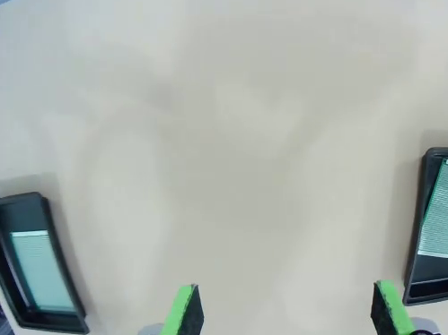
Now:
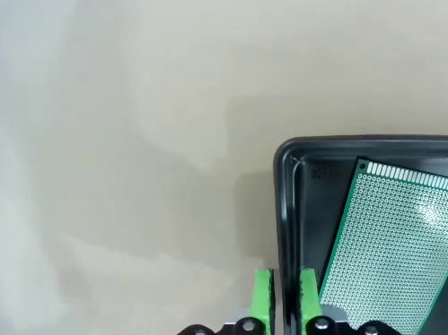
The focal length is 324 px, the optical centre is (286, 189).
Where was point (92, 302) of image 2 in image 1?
[301, 235]
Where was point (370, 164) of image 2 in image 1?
[447, 160]
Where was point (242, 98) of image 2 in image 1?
[403, 130]
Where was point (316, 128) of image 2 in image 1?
[428, 144]
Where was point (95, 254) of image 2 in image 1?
[316, 202]
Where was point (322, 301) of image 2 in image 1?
[423, 227]
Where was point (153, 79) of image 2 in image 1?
[368, 116]
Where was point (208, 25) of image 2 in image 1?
[393, 96]
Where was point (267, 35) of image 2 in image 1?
[415, 104]
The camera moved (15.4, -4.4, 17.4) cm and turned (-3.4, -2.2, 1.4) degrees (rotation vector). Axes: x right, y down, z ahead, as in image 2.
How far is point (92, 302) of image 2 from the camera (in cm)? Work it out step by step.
Same point in image 1: (301, 235)
Lens distortion: too large to triangulate
Estimated depth ≈ 17.2 cm
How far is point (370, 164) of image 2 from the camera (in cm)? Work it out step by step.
Same point in image 1: (447, 160)
Lens distortion: too large to triangulate
Estimated depth ≈ 15.2 cm
